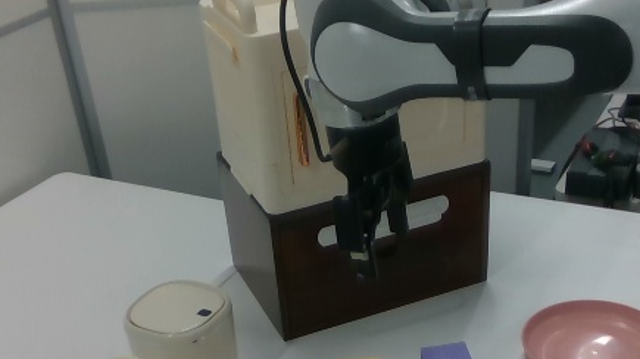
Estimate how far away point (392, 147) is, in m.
0.898
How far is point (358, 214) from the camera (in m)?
0.897
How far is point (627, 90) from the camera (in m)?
0.662
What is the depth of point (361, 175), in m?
0.906
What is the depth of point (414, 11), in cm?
70.0
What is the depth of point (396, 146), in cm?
90.4
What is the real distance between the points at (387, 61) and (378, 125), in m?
0.185
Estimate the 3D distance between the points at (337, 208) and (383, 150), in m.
0.073
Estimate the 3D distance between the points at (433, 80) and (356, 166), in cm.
21.2
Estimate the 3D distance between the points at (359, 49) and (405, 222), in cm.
33.7
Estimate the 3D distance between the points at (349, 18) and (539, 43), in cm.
15.1
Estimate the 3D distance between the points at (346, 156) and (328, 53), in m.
0.189
